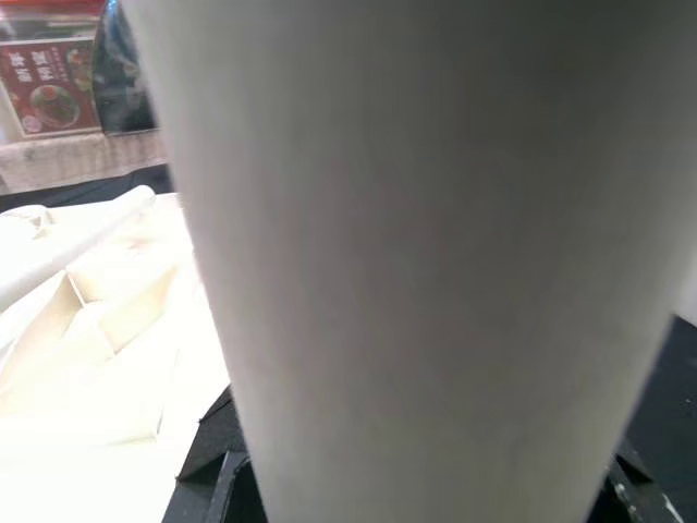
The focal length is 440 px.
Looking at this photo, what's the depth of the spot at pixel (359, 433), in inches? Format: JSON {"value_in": 2}
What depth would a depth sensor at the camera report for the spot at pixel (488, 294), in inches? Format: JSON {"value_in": 2}
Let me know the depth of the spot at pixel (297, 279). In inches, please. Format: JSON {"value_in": 2}
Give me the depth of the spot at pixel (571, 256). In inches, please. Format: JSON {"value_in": 2}
